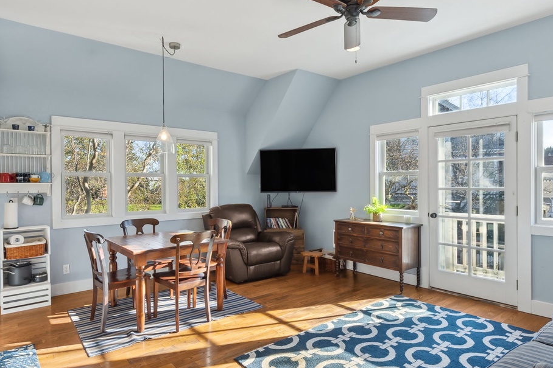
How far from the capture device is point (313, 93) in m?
5.47

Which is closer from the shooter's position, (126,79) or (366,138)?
(126,79)

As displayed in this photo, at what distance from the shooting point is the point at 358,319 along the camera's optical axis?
11.5 feet

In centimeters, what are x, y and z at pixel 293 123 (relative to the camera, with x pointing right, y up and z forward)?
(26, 97, 570)

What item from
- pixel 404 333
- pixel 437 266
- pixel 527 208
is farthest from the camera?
pixel 437 266

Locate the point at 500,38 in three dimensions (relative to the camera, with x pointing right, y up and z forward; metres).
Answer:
(2.37, 1.56, 3.95)

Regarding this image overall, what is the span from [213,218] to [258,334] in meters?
2.44

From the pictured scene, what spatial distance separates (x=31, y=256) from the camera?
3.60 metres

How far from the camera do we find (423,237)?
4.63 m

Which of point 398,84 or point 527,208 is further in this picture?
point 398,84

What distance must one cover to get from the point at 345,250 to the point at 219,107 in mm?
2902

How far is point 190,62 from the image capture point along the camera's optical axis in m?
4.58

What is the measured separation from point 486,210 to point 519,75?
1453 millimetres

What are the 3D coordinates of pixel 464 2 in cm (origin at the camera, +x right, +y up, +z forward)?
(163, 160, 323)

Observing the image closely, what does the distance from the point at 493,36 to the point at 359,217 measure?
2730 mm

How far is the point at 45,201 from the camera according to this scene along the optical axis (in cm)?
400

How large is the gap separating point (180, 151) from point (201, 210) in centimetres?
98

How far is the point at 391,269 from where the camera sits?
14.7ft

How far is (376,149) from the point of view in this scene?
516 centimetres

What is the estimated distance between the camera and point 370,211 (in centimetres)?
492

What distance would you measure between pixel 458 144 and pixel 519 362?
2.96m

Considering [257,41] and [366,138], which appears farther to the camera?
[366,138]

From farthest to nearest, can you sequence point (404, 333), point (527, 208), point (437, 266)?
point (437, 266), point (527, 208), point (404, 333)
